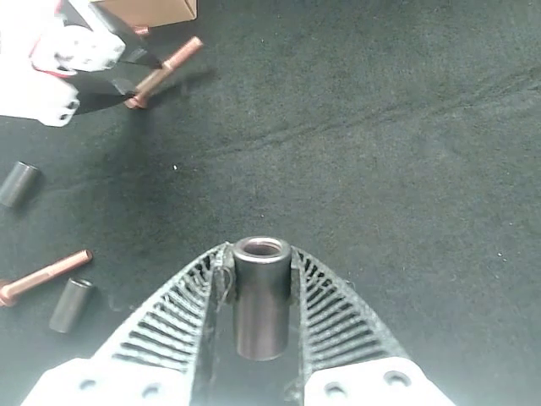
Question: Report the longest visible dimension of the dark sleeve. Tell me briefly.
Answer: 4.2 centimeters, roughly.

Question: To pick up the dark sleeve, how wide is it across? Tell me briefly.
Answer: Probably around 1.8 centimeters.

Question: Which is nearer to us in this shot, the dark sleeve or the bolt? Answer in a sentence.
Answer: That's the dark sleeve.

